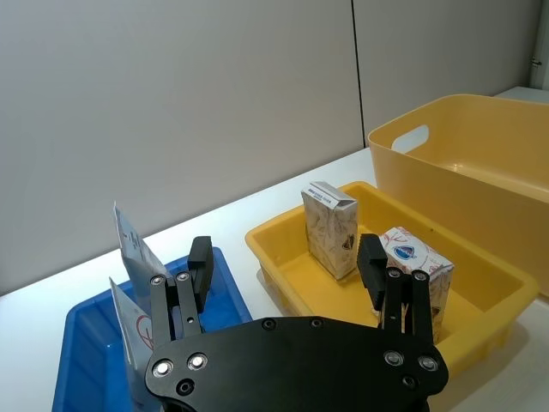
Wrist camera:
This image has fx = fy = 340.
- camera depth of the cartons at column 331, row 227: 15.1 inches.
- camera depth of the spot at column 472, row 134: 20.8 inches.
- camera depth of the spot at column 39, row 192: 20.1 inches.
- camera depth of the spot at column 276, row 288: 16.7 inches.
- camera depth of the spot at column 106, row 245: 23.5 inches.
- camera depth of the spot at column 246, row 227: 22.3 inches.
